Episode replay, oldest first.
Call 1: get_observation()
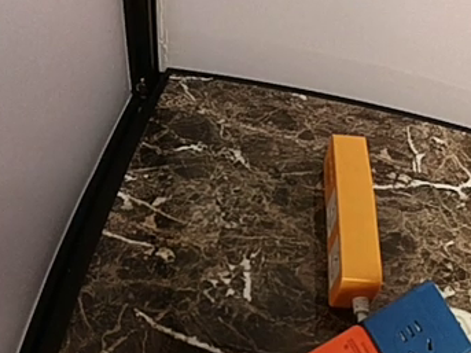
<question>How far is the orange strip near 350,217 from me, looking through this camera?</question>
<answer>0.364 m</answer>
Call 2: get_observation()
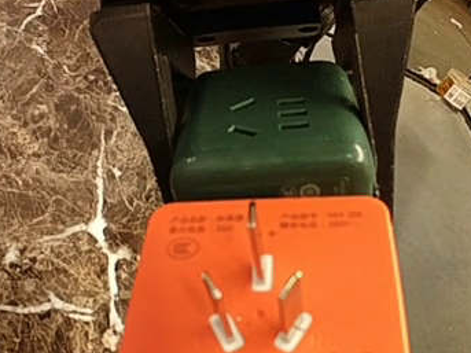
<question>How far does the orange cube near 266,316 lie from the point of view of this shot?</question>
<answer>0.091 m</answer>
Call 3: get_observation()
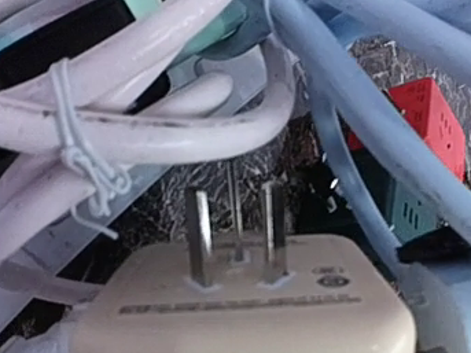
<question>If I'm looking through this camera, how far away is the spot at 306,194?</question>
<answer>0.253 m</answer>
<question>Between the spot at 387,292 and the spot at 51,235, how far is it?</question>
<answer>0.123 m</answer>
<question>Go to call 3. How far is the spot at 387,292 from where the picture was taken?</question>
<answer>0.071 m</answer>
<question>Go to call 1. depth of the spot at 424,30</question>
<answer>0.476 m</answer>
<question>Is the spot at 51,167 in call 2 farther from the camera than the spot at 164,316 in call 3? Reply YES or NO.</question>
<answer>YES</answer>
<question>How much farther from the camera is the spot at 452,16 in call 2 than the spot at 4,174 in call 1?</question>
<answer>4.454 m</answer>
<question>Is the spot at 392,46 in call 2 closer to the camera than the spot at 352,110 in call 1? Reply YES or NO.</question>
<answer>YES</answer>
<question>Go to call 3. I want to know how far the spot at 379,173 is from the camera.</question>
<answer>0.225 m</answer>
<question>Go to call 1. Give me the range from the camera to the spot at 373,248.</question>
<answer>0.347 m</answer>
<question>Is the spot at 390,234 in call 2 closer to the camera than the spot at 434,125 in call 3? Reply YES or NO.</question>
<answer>YES</answer>
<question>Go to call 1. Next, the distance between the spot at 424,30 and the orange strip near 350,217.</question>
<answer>0.253 m</answer>
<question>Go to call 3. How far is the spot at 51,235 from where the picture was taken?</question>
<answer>0.156 m</answer>
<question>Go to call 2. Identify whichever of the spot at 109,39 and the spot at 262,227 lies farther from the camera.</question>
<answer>The spot at 109,39</answer>
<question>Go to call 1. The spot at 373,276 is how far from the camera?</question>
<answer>0.331 m</answer>
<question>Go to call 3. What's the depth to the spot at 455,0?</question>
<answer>0.075 m</answer>
